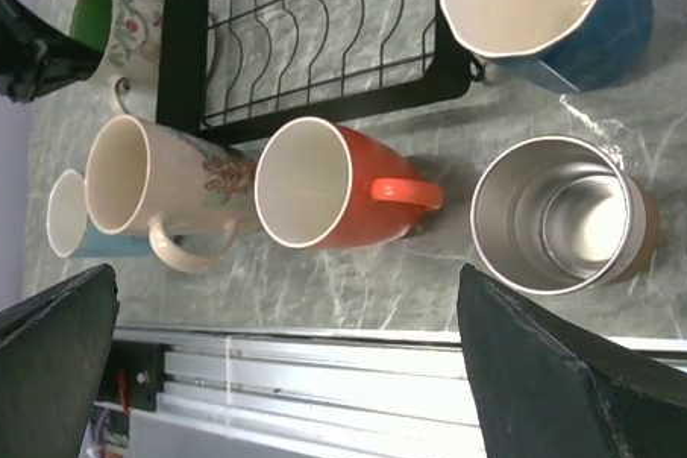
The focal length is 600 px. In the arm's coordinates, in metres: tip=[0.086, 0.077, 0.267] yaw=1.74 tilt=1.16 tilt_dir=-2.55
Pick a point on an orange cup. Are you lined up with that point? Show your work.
Orange cup: at (334, 188)
Going straight down, the gripper lands at: (612, 280)
Error right in the picture ≈ -0.174 m
Error up in the picture ≈ 0.066 m
Picture right, in the arm's axes = (cos(yaw), sin(yaw)) = (cos(1.74), sin(1.74)) = (-0.168, 0.986)
Picture up, in the arm's axes = (-sin(yaw), cos(yaw)) = (-0.986, -0.168)
Move = error right × picture right + error up × picture up = -0.174 × (-0.168, 0.986) + 0.066 × (-0.986, -0.168) = (-0.036, -0.183) m
New position = tip + move = (0.086, 0.077) + (-0.036, -0.183) = (0.050, -0.106) m
Distance to move = √((-0.036)² + (-0.183)²) = 0.187 m
Lined up (within 0.02 m)? 0.187 ≥ 0.02, so no
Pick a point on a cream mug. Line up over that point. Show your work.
Cream mug: at (163, 184)
Going straight down, the gripper lands at: (612, 280)
Error right in the picture ≈ -0.263 m
Error up in the picture ≈ 0.068 m
Picture right, in the arm's axes = (cos(yaw), sin(yaw)) = (cos(1.74), sin(1.74)) = (-0.168, 0.986)
Picture up, in the arm's axes = (-sin(yaw), cos(yaw)) = (-0.986, -0.168)
Move = error right × picture right + error up × picture up = -0.263 × (-0.168, 0.986) + 0.068 × (-0.986, -0.168) = (-0.023, -0.271) m
New position = tip + move = (0.086, 0.077) + (-0.023, -0.271) = (0.063, -0.194) m
Distance to move = √((-0.023)² + (-0.271)²) = 0.272 m
Lined up already (within 0.02 m)? 0.272 ≥ 0.02, so no
